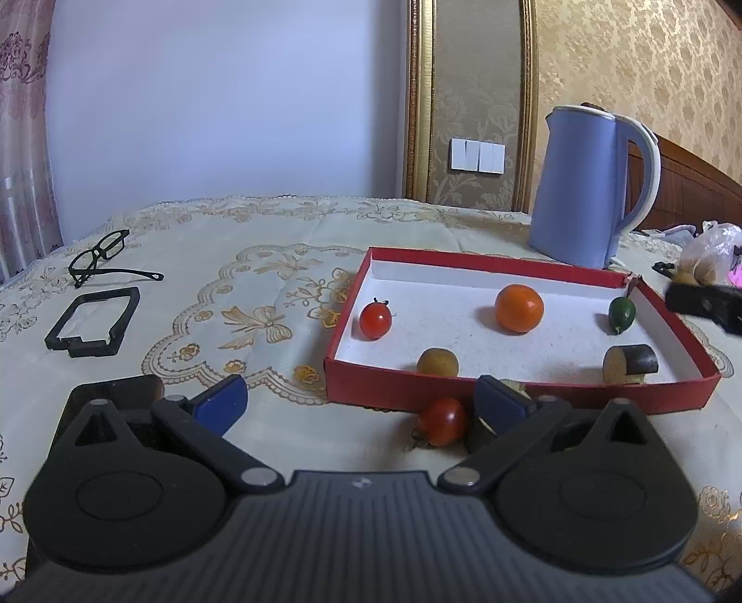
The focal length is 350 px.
### Which way should the green fruit near (622, 316) be pushed to move it toward the middle of the photo, left or right?
left

### If the green fruit near (622, 316) were pushed toward the left edge of the photo, would it get horizontally farther from the small brown fruit near (437, 363)?
no

